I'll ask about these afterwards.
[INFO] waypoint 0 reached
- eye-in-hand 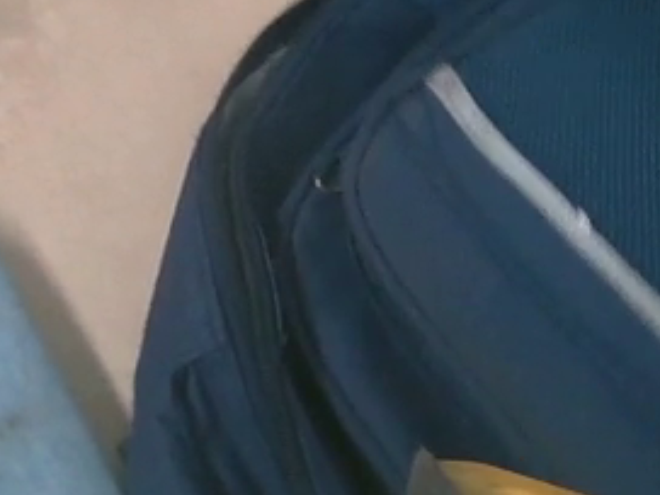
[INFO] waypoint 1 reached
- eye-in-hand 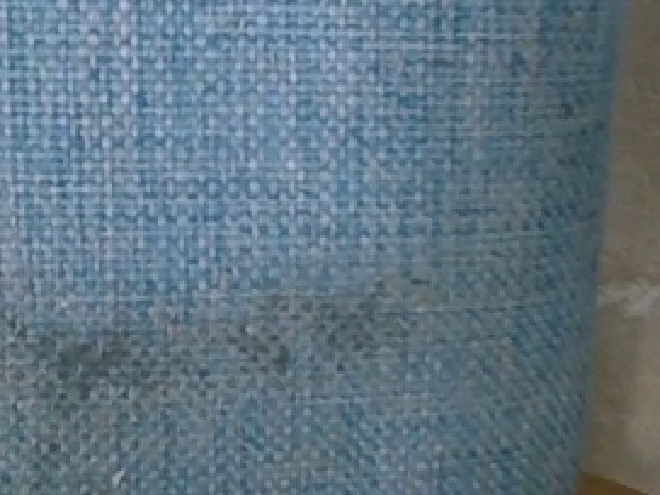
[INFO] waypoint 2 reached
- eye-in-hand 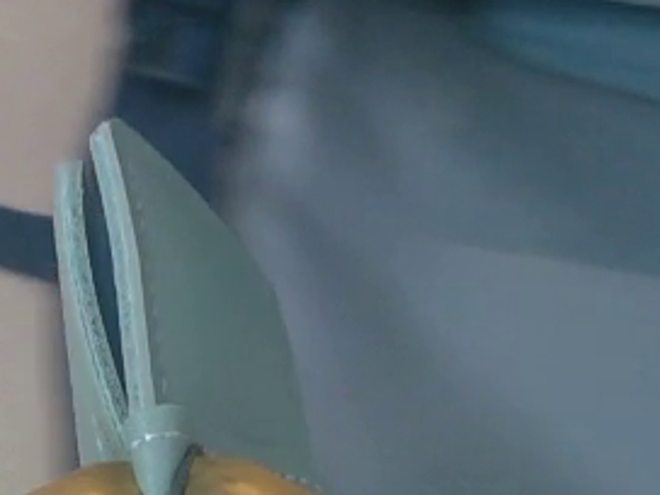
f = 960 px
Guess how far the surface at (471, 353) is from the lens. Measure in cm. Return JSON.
{"value_cm": 30.4}
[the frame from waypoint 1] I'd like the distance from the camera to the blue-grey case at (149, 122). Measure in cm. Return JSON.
{"value_cm": 5.3}
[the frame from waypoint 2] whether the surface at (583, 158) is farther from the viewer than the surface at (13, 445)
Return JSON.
{"value": true}
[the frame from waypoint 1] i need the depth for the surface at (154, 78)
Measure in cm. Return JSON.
{"value_cm": 5.2}
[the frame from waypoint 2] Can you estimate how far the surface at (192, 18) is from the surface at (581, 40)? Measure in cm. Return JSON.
{"value_cm": 12.4}
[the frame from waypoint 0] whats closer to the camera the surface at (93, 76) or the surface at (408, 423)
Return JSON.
{"value": "surface at (408, 423)"}
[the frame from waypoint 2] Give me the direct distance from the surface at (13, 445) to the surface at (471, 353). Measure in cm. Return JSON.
{"value_cm": 14.1}
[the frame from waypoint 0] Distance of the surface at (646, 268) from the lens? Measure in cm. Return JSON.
{"value_cm": 26.6}
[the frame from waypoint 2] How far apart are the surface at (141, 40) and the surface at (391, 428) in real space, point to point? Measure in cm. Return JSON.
{"value_cm": 14.0}
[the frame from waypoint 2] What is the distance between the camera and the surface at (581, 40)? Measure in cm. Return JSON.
{"value_cm": 31.8}
